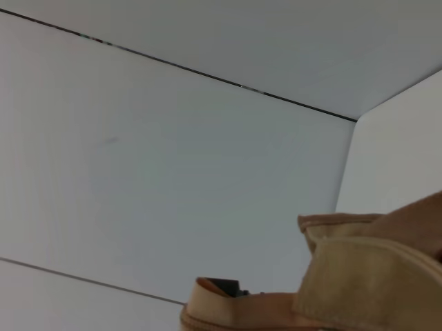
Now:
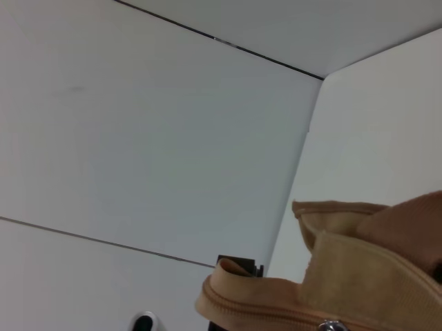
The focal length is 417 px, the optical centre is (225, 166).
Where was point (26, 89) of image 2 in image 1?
[64, 142]
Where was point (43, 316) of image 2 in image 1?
out of view
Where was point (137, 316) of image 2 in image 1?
out of view
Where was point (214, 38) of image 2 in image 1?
[241, 86]
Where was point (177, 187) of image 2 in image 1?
[208, 235]
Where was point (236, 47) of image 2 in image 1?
[263, 93]
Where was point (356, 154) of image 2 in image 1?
[395, 192]
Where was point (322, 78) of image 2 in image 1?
[355, 120]
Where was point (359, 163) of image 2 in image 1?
[398, 201]
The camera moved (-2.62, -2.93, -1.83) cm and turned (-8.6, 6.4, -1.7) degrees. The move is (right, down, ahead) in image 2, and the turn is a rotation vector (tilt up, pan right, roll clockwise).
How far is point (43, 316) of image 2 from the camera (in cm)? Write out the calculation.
Same point in image 1: out of view, so can't triangulate
Depth by eye ≈ 69.9 cm
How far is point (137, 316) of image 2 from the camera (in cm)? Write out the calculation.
Same point in image 1: out of view, so can't triangulate
Depth by eye ≈ 73.6 cm
